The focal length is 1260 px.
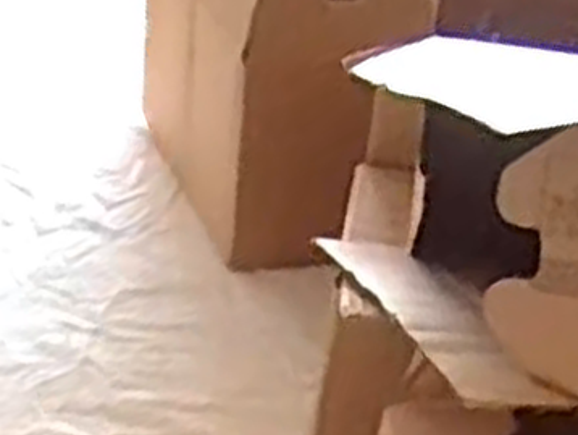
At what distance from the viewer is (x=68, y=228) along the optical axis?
903mm

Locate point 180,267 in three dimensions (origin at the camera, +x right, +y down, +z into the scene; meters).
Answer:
(-0.075, 0.035, 0.869)

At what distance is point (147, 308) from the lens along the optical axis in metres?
0.830

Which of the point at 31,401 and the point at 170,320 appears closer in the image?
the point at 31,401

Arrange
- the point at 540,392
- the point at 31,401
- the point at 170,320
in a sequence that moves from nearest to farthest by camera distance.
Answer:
the point at 540,392 → the point at 31,401 → the point at 170,320

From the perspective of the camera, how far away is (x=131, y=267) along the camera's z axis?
86.4cm

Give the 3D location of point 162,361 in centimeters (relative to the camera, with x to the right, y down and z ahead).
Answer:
(-7.9, 8.9, 78.2)

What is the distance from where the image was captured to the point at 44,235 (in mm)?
895

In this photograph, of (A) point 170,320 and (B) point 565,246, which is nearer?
(B) point 565,246

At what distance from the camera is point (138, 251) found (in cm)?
88.1

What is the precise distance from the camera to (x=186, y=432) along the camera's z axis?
0.734 metres

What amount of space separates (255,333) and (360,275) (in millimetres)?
275

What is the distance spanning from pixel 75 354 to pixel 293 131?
19.7 centimetres

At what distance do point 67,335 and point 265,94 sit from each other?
197 mm

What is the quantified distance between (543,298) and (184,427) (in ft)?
1.095

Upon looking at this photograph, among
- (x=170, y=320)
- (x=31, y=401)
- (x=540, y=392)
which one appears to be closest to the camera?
(x=540, y=392)

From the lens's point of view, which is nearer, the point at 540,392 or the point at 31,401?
the point at 540,392

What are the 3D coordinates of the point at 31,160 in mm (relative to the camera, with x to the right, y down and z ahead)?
(-204, -45, 1003)

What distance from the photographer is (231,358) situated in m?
0.789

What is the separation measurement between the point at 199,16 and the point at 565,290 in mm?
477

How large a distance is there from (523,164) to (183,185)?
0.536 m

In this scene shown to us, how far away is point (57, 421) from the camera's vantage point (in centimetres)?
73.0

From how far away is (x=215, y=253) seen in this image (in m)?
0.886
